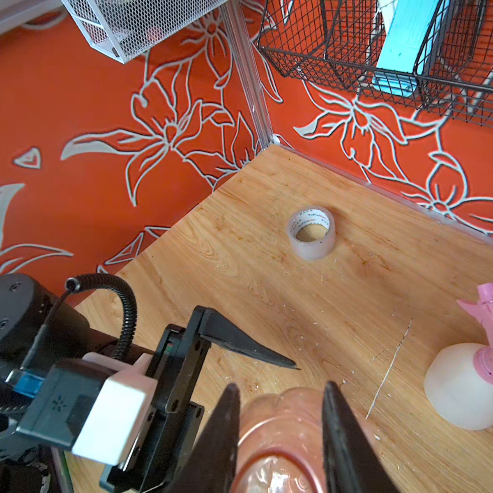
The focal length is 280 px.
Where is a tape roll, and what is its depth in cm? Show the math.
Pixel: (311, 245)
Edge pixels: (306, 208), (318, 258)
Apparent span = √((318 − 306)² + (258 − 208)²) = 51 px
Real span ≈ 10.2 cm
Distance from the camera = focal length × real span ÷ apparent span = 280 × 10.2 ÷ 51 = 56.0 cm
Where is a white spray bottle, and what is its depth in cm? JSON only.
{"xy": [473, 375], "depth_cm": 27.1}
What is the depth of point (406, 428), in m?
0.36
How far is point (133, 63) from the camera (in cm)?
53.6
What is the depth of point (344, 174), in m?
0.68
